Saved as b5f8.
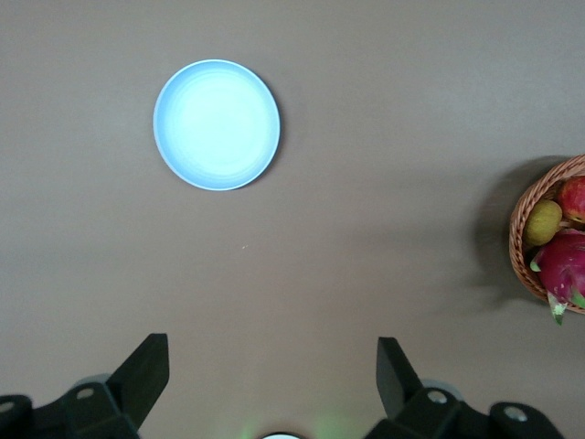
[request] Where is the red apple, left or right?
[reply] Right
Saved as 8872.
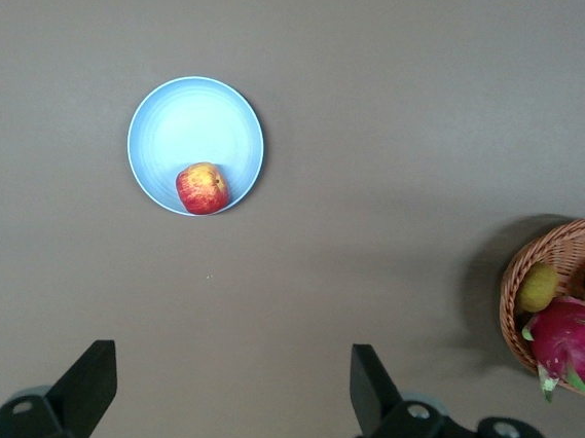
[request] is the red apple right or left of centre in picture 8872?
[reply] Left
